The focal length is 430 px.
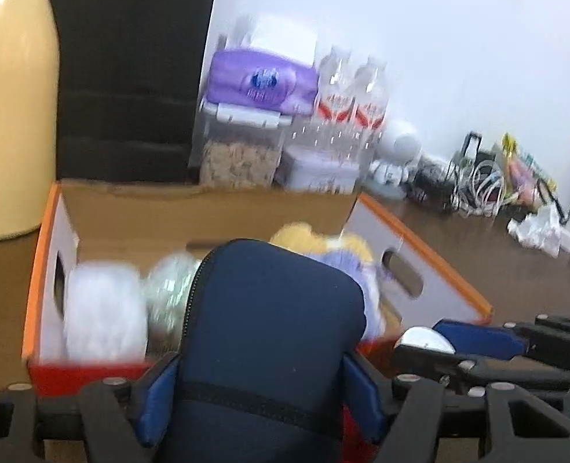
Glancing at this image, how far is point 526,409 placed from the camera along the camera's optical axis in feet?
0.265

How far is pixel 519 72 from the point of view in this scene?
0.797 meters

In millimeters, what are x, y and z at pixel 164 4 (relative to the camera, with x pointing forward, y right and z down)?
(454, -140, -274)

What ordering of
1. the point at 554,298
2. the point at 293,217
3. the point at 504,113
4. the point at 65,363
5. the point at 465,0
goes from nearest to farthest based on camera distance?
1. the point at 65,363
2. the point at 293,217
3. the point at 554,298
4. the point at 465,0
5. the point at 504,113

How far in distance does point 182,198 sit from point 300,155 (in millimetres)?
252

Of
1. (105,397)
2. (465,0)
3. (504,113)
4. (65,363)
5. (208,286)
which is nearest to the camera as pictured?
(105,397)

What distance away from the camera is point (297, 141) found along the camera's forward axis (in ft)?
2.174

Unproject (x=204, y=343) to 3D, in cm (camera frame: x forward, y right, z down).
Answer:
(12.8, -2.5, 3.4)

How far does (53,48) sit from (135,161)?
0.198 m

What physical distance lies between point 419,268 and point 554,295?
0.316 meters

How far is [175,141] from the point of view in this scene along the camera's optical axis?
21.16 inches

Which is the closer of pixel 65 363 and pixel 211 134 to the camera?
pixel 65 363

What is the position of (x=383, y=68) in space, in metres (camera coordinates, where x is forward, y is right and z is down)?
(0.669, 0.164, -0.270)

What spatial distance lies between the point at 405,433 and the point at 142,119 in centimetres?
51.4

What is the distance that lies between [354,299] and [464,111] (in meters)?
0.782

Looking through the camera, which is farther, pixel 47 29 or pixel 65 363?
pixel 47 29

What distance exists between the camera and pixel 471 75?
0.764 meters

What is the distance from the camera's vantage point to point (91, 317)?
8.02 inches

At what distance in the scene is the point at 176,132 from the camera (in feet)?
1.749

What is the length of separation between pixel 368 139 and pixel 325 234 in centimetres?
27.1

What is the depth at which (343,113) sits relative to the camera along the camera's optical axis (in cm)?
66.6

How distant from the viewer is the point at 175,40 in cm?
47.8

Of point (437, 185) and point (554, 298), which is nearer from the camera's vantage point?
point (554, 298)
